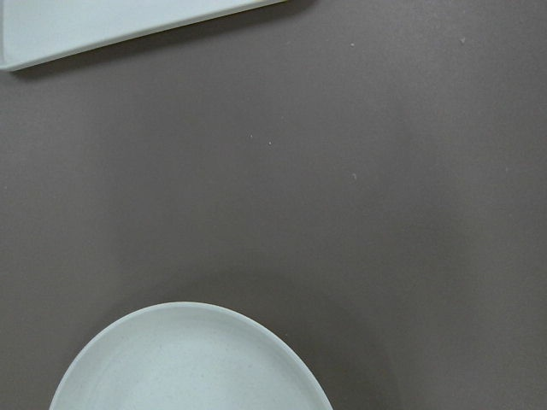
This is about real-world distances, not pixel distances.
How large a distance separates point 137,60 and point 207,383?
0.244 meters

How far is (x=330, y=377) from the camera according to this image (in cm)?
24.5

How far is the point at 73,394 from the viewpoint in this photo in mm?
260

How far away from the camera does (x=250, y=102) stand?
0.928 feet

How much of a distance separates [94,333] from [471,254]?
0.854 feet

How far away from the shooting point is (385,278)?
0.246 metres

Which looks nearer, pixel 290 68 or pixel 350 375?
pixel 350 375

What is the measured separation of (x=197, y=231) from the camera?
0.913 ft

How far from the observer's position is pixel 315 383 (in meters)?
0.219

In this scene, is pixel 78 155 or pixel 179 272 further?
pixel 78 155

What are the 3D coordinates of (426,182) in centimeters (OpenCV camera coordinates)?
(9.5, -1.3, 24.9)

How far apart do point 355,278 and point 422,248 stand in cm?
4.5

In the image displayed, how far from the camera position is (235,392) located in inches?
9.97

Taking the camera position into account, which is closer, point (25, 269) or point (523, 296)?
point (523, 296)

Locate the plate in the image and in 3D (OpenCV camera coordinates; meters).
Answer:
(187, 367), at (-0.058, 0.109, 0.262)

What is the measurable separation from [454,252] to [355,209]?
0.065 m

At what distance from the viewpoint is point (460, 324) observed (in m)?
0.234

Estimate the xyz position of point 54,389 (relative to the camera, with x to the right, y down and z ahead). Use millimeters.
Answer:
(-160, 135, 285)
